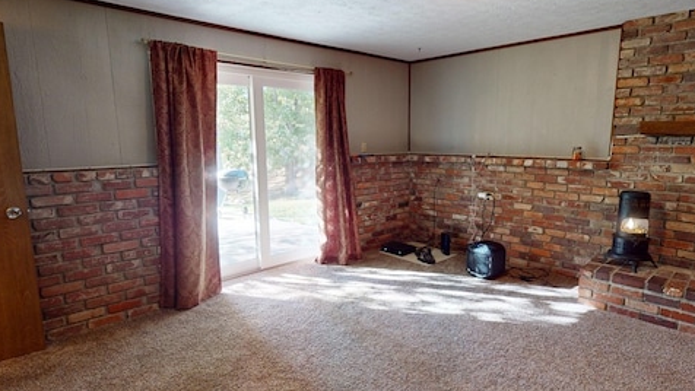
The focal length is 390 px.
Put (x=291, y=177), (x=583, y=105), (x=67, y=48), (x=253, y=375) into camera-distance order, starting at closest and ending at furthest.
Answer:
1. (x=253, y=375)
2. (x=67, y=48)
3. (x=583, y=105)
4. (x=291, y=177)

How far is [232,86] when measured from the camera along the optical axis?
3520mm

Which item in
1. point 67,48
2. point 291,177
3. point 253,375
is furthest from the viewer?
point 291,177

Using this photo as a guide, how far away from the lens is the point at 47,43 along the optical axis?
2.68 m

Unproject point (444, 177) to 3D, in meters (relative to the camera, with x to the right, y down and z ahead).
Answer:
(1.15, -0.21, 4.45)

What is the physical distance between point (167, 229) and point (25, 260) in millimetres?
794

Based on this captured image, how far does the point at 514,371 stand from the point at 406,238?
2.83 meters

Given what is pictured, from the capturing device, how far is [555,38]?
11.0ft

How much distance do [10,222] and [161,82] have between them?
4.10 feet

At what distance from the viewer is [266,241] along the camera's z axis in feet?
12.9

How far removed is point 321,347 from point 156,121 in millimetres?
1990

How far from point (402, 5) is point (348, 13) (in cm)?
44

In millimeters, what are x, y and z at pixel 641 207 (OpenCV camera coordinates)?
(2254, 95, 2741)

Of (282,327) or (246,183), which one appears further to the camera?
(246,183)

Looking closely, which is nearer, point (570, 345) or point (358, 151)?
point (570, 345)

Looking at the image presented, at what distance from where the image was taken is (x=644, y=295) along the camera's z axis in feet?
8.38

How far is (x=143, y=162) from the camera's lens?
10.1 feet

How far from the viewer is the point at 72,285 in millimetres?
2843

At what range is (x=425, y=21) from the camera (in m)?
3.03

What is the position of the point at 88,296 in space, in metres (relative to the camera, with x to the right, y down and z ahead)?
(-1.77, 0.70, 2.91)

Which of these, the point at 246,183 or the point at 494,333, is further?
the point at 246,183

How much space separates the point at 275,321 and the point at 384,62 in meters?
3.09

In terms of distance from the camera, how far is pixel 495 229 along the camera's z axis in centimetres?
399
